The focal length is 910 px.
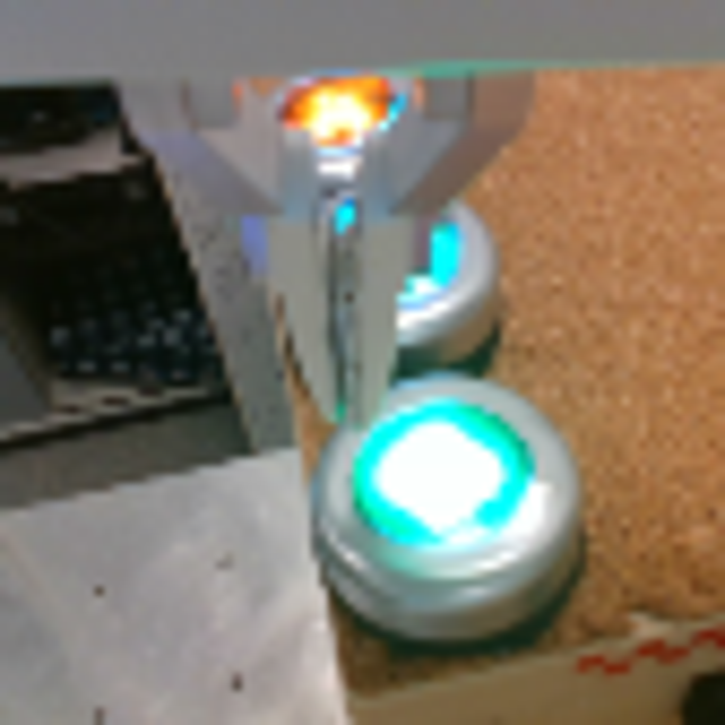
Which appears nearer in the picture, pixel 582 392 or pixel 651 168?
pixel 582 392

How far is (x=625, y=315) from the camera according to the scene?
0.295 metres

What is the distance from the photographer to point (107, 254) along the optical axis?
1.949 m

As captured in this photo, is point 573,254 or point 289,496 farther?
point 289,496

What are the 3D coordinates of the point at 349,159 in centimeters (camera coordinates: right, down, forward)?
(-0.7, -6.9, 30.5)

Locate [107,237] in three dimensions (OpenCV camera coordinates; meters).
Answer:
(-0.479, -0.232, 1.658)

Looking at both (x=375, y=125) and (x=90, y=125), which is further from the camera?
(x=90, y=125)

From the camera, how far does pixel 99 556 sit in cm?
75.3

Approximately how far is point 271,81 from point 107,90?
1.368 m

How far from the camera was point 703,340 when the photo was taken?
0.936 feet

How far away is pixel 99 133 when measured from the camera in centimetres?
161.5

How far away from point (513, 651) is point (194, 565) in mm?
549

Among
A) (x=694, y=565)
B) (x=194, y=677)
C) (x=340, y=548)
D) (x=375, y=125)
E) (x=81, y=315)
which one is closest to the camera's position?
(x=340, y=548)

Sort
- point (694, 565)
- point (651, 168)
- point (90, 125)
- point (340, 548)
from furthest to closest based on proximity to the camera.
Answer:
point (90, 125), point (651, 168), point (694, 565), point (340, 548)

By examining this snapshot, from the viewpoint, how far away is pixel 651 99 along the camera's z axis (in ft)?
1.198

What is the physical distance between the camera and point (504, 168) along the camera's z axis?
0.347m

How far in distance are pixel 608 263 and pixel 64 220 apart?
1.471 m

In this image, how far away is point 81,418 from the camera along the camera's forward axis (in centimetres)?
178.1

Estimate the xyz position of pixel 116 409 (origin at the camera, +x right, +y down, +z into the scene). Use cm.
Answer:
(-49.8, 8.9, 178.0)

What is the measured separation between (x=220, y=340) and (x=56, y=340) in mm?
608

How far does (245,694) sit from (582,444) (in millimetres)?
483

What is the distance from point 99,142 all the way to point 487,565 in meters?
1.546

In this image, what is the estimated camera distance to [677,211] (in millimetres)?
323
